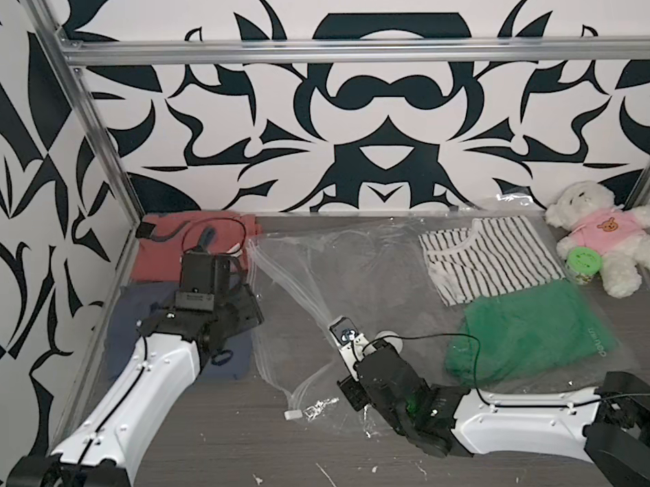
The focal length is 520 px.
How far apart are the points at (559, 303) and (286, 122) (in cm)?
67.1
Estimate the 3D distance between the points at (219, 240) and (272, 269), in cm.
23.9
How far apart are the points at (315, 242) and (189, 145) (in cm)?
34.3
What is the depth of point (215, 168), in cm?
116.3
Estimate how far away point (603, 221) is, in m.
1.106
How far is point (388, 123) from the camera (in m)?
1.078
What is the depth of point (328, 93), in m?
1.023
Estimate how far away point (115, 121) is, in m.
1.064
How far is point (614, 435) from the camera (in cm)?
47.2
